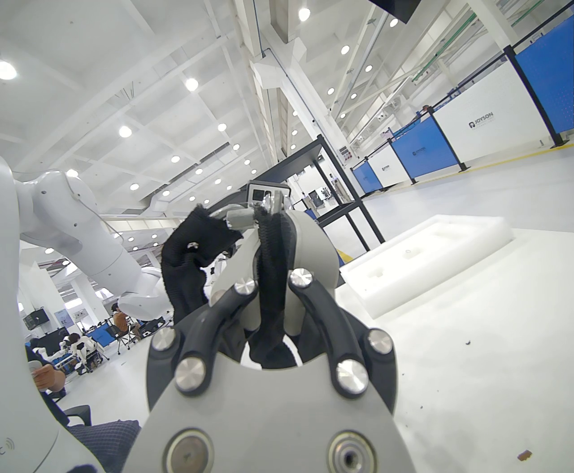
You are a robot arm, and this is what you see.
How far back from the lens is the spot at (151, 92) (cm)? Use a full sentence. The distance from the camera to the spot at (151, 92) is 369.3 centimeters.
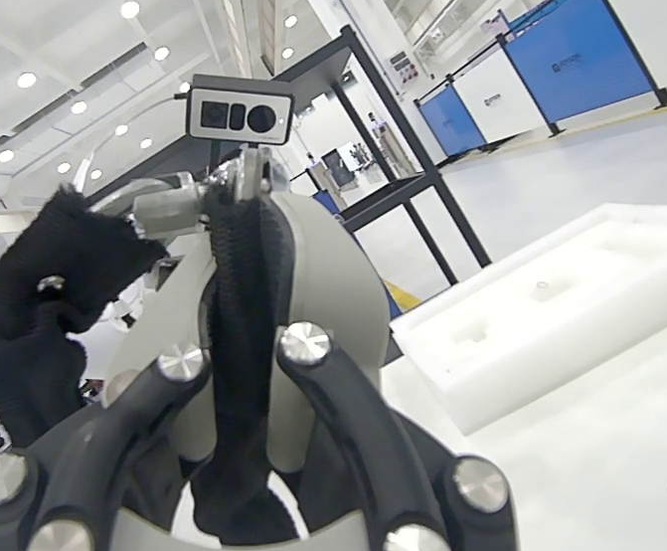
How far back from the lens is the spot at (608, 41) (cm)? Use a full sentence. The distance from the camera to the spot at (608, 41) is 348.3 centimeters.
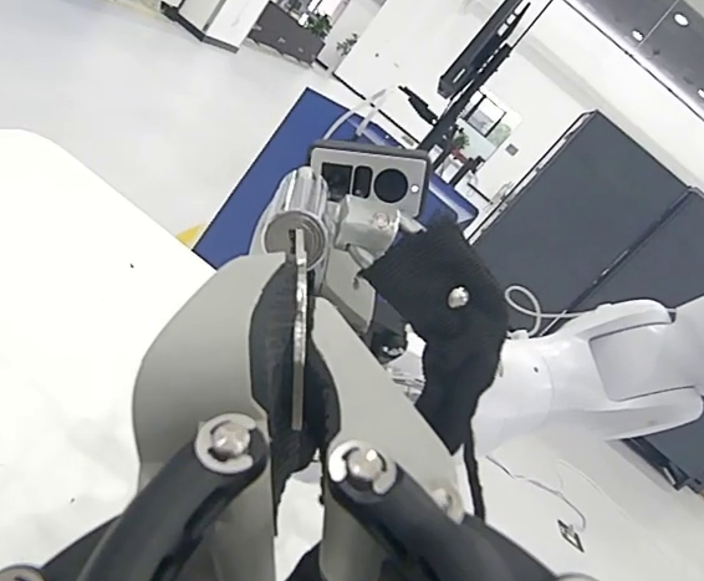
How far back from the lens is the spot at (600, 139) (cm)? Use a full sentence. The distance from the camera to the spot at (600, 139) is 382.7 centimeters.
